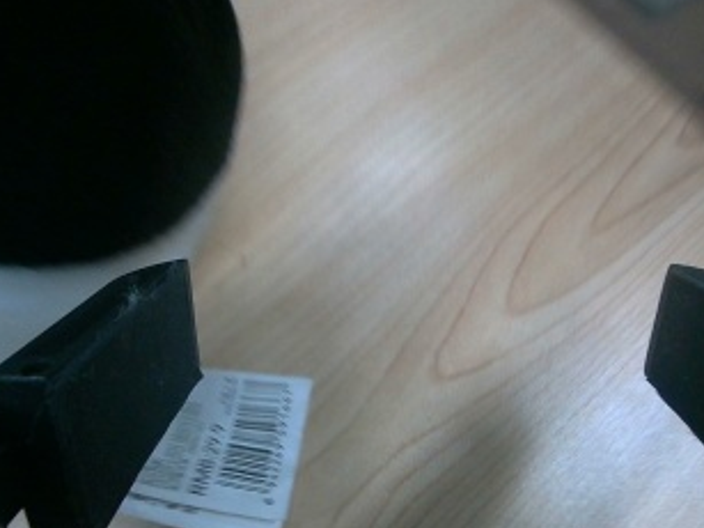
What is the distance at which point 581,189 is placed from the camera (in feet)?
0.502

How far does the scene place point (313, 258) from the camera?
14.3cm

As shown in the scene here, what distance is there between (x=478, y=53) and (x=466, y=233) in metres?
0.075

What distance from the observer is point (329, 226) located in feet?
0.485

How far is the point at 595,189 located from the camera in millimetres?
153

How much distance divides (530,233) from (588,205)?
2.2cm

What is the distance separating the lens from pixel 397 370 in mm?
129

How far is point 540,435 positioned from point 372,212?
0.076m

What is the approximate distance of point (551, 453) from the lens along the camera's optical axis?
4.71 inches

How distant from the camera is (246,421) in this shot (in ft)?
0.408

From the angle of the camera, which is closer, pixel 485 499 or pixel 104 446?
pixel 104 446

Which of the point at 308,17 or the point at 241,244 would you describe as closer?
the point at 241,244

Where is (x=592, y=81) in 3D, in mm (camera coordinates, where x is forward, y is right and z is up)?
(172, 86, 65)

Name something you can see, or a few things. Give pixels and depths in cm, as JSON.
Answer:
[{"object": "barcode tag", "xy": [223, 448], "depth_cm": 12.2}]

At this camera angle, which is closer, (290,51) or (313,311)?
(313,311)

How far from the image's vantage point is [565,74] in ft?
0.570

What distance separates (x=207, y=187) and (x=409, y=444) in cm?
9.5

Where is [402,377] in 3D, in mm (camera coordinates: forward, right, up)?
(128, 13, -29)
